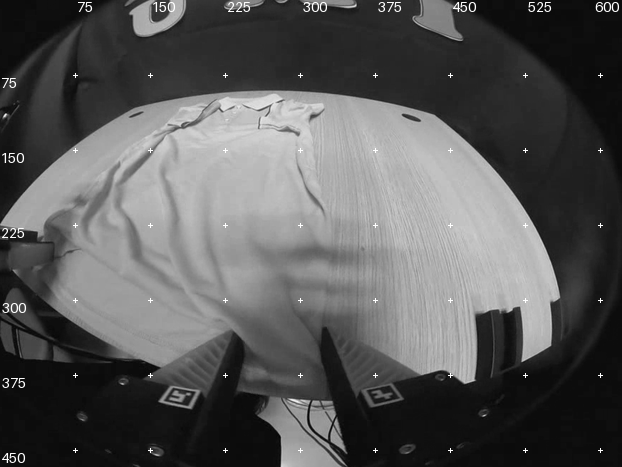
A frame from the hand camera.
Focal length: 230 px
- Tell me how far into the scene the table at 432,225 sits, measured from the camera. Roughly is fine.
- about 23 cm
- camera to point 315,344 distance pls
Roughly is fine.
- about 13 cm
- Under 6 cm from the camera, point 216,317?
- no
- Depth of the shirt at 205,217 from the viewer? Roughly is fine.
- about 20 cm
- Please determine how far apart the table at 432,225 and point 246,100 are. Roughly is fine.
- about 53 cm
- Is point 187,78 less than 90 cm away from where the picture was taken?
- yes
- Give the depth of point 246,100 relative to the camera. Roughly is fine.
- about 47 cm
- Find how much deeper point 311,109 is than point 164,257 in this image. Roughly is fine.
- about 25 cm
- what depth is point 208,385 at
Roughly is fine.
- about 7 cm
